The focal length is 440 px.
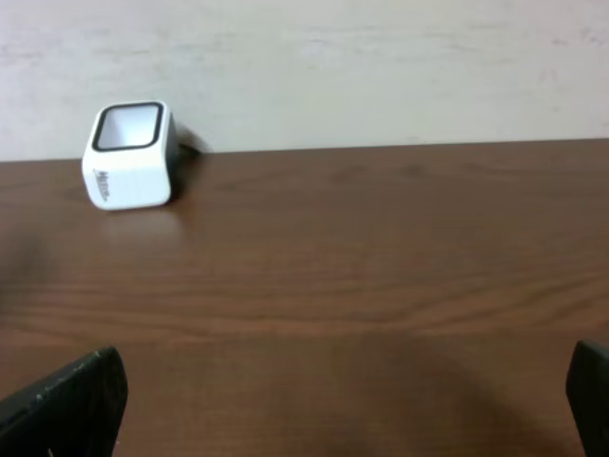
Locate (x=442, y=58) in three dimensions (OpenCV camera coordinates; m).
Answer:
(0.176, -0.215, 0.541)

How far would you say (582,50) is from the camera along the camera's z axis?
1.713ft

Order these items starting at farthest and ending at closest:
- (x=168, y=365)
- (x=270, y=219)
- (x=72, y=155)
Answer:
(x=72, y=155), (x=270, y=219), (x=168, y=365)

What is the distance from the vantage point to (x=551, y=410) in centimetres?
25.3

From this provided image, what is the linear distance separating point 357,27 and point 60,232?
408 millimetres

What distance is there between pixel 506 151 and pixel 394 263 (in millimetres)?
292

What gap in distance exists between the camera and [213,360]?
0.31m

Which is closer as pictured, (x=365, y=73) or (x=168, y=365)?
(x=168, y=365)

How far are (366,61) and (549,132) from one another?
0.900ft

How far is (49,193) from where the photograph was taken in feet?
1.85

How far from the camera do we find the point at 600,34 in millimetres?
511

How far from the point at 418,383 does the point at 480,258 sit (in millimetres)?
150

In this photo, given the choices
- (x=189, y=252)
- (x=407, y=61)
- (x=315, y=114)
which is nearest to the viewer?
(x=189, y=252)

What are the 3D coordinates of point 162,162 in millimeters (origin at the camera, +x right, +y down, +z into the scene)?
(-152, -72, 486)

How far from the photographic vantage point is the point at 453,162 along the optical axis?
548 mm

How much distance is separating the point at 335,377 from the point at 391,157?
1.163ft

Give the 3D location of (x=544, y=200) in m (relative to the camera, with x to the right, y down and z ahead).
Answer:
(0.260, -0.031, 0.455)

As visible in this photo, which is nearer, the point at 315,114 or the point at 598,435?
the point at 598,435

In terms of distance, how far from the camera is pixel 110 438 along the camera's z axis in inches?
3.61

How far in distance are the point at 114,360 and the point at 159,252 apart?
35.1 centimetres

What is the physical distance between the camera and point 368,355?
0.993 ft

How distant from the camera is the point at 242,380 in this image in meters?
0.30
